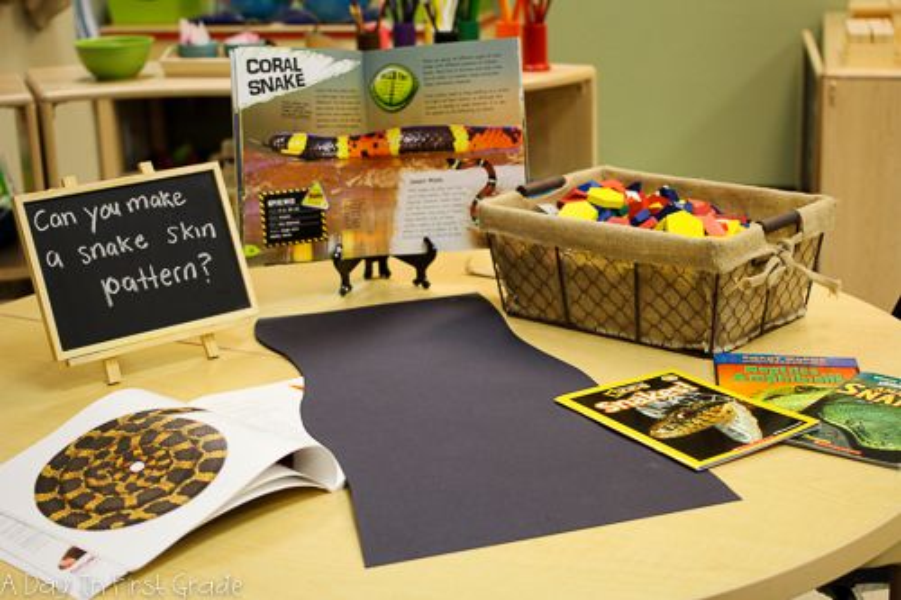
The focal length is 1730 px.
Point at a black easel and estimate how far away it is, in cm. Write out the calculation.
Pixel: (382, 265)
Opposite edges: (336, 269), (433, 260)
Apparent span = √((433 − 336)² + (269 − 260)²) = 97 px
Real span ≈ 11.7 cm
Distance from the camera = focal length × real span ÷ apparent span = 1730 × 11.7 ÷ 97 = 208.7 cm
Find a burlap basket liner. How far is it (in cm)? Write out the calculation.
Pixel: (660, 263)
Opposite edges: (494, 263), (811, 267)
Apparent span = √((811 − 494)² + (267 − 263)²) = 317 px
Real span ≈ 33.7 cm
Distance from the camera = focal length × real span ÷ apparent span = 1730 × 33.7 ÷ 317 = 183.9 cm
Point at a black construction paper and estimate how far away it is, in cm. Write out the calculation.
Pixel: (465, 433)
Opposite edges: (256, 332), (736, 498)
Apparent span = √((736 − 256)² + (498 − 332)²) = 508 px
Real span ≈ 48.2 cm
Distance from the camera = focal length × real span ÷ apparent span = 1730 × 48.2 ÷ 508 = 164.1 cm
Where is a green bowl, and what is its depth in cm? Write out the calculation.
Pixel: (114, 54)
Opposite edges: (78, 56), (148, 53)
Apparent span = √((148 − 78)² + (56 − 53)²) = 70 px
Real span ≈ 12.2 cm
Distance from the camera = focal length × real span ÷ apparent span = 1730 × 12.2 ÷ 70 = 301.5 cm
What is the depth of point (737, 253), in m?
1.771
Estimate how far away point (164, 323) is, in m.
1.876
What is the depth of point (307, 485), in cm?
156.4
